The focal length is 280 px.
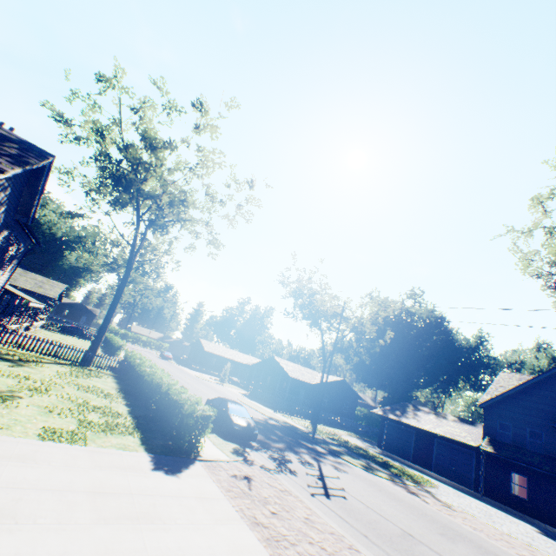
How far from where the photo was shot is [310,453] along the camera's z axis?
17859mm

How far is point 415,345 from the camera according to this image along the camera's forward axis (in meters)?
55.2

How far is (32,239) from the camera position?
15625 millimetres

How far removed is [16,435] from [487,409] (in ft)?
106

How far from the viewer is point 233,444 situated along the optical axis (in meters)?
14.1

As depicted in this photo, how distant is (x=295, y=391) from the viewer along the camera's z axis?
45.2 meters

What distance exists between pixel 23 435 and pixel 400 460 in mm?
30435

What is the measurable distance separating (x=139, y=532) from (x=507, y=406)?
29.8 meters

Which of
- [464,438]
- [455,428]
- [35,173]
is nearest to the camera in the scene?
[35,173]

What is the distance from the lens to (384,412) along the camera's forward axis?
105ft

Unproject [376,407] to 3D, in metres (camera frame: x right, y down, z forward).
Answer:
(27.02, 35.36, 76.19)

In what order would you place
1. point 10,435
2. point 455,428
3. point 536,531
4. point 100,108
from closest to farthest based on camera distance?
1. point 10,435
2. point 536,531
3. point 100,108
4. point 455,428

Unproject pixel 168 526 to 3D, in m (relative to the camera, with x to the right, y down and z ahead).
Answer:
(-2.50, 5.70, 6.36)

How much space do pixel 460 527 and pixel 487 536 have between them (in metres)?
1.30

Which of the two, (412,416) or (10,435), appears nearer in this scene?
(10,435)

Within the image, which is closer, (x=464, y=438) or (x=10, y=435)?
(x=10, y=435)

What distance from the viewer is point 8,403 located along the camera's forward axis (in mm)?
10359

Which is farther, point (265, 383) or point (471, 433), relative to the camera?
point (265, 383)

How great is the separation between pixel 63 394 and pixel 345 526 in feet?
44.1

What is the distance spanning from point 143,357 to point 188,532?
823 inches

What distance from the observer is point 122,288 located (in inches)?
979

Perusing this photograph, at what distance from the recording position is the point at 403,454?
2894 cm

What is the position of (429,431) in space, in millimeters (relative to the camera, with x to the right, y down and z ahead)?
(14647, 14815, 26859)
